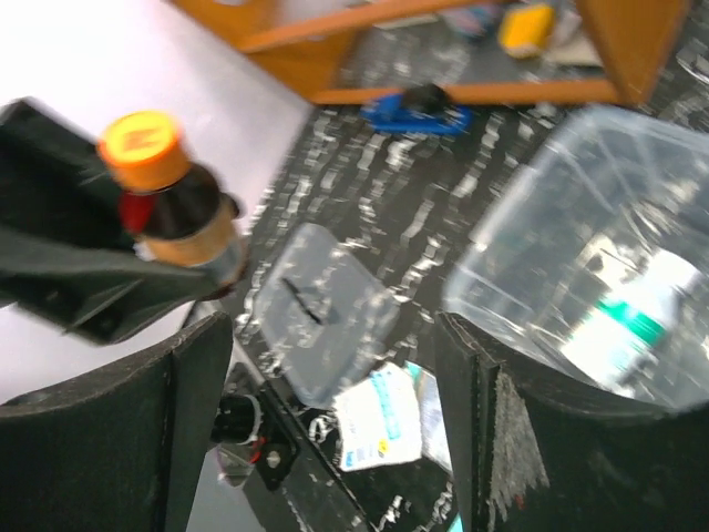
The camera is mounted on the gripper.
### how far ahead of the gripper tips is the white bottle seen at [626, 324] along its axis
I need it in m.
0.072 meters

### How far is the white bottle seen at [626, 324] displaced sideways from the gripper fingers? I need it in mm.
right by 192 millimeters

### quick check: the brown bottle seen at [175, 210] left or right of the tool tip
left

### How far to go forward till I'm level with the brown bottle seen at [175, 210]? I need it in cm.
5.3 centimeters

